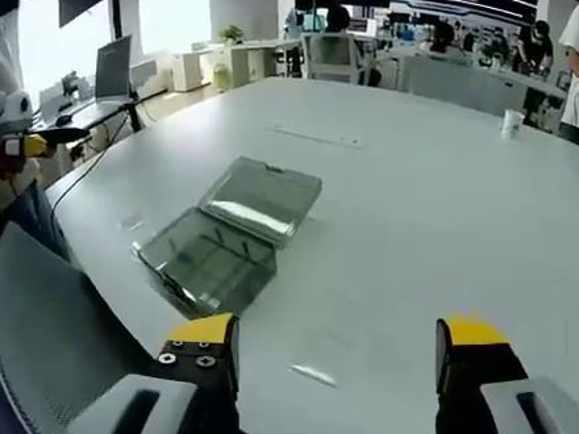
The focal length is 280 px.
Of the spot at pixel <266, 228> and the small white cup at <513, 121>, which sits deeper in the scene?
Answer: the small white cup at <513, 121>
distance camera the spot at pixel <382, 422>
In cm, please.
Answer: about 19.8 cm
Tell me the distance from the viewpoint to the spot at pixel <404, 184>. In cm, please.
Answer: about 49.7 cm
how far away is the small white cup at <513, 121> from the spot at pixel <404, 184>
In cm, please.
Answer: about 55.7 cm
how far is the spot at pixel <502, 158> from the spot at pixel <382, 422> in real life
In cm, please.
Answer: about 69.1 cm
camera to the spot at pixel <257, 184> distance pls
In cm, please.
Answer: about 42.3 cm
